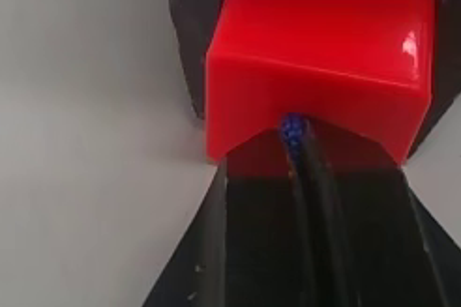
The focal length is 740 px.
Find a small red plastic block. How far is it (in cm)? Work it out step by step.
Position in the image: (323, 36)
Edge pixels: (215, 35), (432, 43)
Size in pixels = sqrt((432 - 215)**2 + (43 - 35)**2) = 217 px
True size ~ 2.9 cm
Distance = focal length * true size / size in pixels = 740 * 2.9 / 217 = 9.9 cm
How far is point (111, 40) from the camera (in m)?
0.128
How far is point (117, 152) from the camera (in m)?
0.116
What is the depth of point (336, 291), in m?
0.066
